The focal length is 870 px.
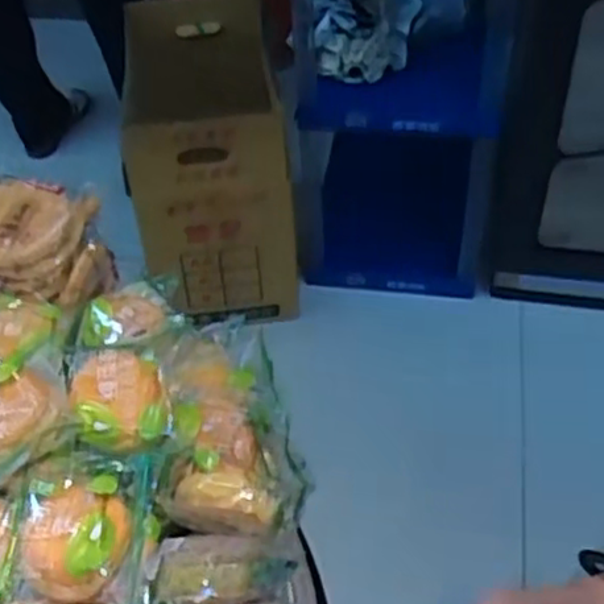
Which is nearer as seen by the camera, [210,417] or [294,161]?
[210,417]

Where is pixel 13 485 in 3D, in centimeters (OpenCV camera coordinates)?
(-15.4, 9.8, 46.1)

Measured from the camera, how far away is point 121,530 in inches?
16.46

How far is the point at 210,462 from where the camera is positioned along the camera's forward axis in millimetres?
444

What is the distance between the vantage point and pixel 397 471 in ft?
6.492

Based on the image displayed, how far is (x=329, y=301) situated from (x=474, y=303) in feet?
0.975

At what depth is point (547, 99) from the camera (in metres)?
1.400

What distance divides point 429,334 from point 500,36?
68.4cm

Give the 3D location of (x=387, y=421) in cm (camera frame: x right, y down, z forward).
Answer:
(18.6, 26.1, 193.3)

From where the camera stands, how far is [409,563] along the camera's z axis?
6.619 ft

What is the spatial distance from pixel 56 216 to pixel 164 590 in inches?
10.47

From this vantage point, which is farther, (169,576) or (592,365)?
(592,365)

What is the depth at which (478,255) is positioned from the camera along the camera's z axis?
1708 mm

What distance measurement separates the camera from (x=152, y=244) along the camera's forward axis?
5.483ft

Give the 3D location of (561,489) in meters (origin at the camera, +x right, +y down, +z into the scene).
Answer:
(0.582, 0.422, 2.008)

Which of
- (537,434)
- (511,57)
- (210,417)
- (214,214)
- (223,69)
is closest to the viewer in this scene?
(210,417)

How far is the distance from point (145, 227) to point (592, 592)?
4.405ft

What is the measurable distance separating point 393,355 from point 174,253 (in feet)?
1.707

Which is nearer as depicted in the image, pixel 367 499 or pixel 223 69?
pixel 223 69

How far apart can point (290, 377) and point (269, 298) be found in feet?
0.642

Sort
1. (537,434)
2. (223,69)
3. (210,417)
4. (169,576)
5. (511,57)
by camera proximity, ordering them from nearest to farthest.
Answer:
(169,576) → (210,417) → (511,57) → (223,69) → (537,434)

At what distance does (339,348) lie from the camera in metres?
1.842

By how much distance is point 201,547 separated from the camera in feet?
1.424
